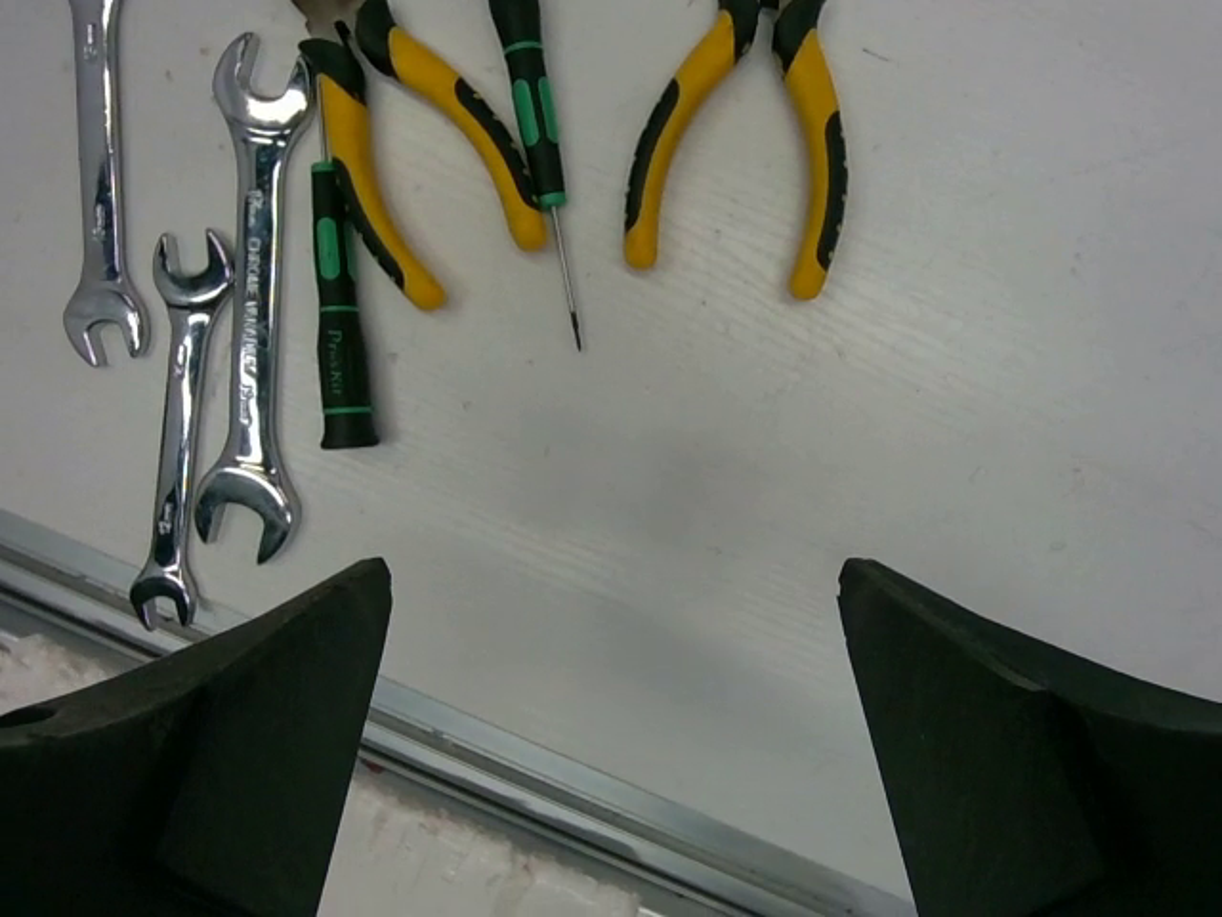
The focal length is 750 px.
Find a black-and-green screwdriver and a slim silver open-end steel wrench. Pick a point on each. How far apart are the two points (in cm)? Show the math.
Black-and-green screwdriver: at (524, 85), depth ≈ 24.3 cm
Slim silver open-end steel wrench: at (197, 297), depth ≈ 26.7 cm
Difference across the image ≈ 13.6 cm
Depth difference = 26.7 - 24.3 = 2.4 cm
Straight-line distance = √(difference across the image² + depth difference²) = √(13.6² + 2.4²) = 13.8 cm
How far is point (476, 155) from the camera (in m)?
0.258
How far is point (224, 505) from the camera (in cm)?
27.7
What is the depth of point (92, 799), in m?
0.066
